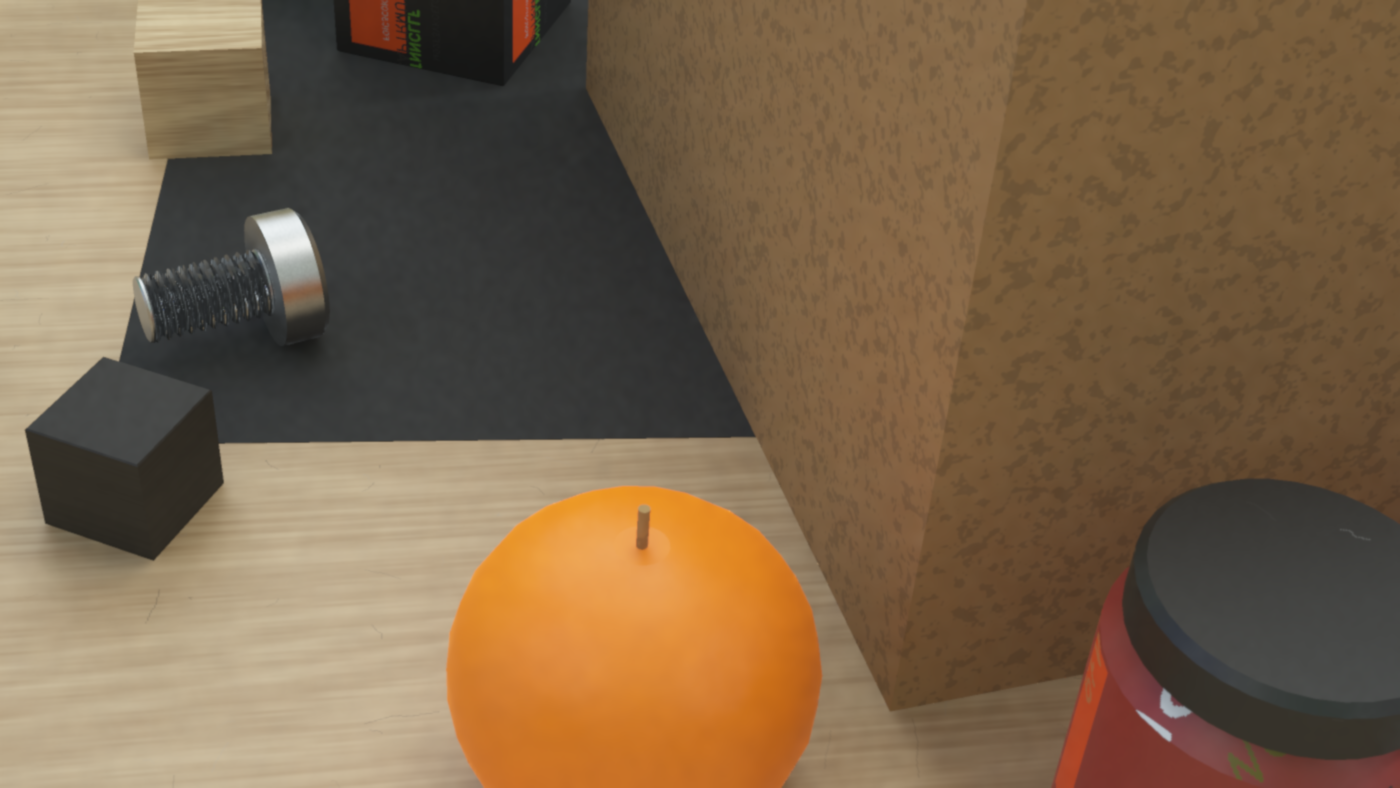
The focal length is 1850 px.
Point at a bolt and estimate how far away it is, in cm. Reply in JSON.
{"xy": [244, 286], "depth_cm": 51.8}
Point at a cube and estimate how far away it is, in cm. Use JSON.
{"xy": [203, 78], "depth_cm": 59.3}
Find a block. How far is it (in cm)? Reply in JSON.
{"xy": [126, 457], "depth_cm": 44.7}
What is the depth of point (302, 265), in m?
0.513
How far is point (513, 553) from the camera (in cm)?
38.2
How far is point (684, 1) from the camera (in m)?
0.528
